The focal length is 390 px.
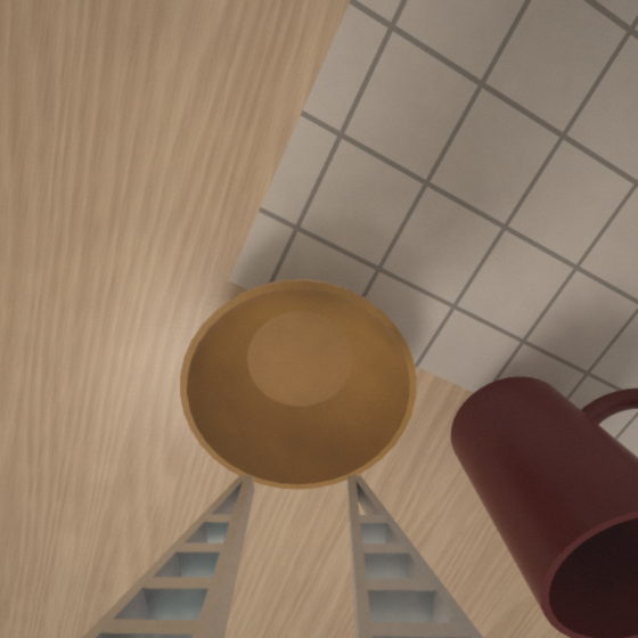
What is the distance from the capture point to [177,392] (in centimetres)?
21.1

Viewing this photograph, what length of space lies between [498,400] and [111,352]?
0.662 feet

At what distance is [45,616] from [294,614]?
17.0cm

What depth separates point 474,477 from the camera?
19.5 centimetres

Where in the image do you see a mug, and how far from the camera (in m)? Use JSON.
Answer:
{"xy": [558, 499], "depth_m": 0.145}

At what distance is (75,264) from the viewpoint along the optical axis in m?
0.185

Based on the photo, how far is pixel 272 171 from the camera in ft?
0.573

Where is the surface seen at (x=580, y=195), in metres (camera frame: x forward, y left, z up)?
(0.183, -0.123, 0.058)

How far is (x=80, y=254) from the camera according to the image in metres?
0.184

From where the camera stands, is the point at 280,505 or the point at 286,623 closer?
the point at 280,505

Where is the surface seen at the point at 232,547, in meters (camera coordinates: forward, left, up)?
(0.100, 0.022, -0.059)

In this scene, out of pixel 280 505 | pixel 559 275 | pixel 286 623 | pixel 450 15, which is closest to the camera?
pixel 450 15

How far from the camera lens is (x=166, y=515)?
0.784 ft

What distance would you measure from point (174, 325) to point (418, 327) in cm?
12.5

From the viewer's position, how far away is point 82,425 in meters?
0.215

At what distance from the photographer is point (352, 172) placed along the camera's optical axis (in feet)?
0.576

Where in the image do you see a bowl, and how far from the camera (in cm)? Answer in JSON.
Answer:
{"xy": [297, 384], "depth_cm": 20.6}

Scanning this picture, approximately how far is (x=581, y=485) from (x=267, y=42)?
0.691 feet
